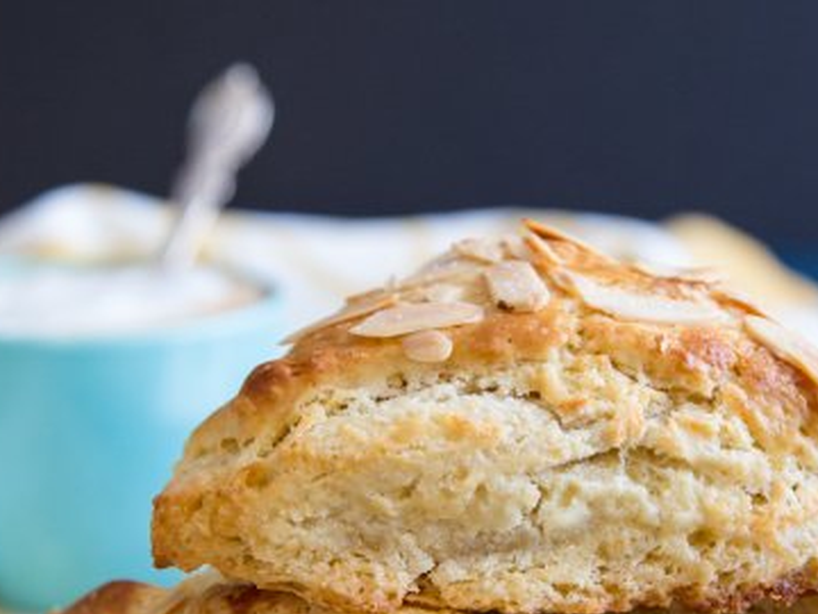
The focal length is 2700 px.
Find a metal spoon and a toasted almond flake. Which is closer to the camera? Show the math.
Metal spoon: at (214, 158), depth ≈ 59.9 cm
Toasted almond flake: at (641, 303), depth ≈ 34.1 cm
Comparison: 34.1 < 59.9
Answer: toasted almond flake
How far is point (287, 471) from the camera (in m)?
0.323
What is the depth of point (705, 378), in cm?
33.0
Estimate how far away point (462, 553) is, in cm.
32.8
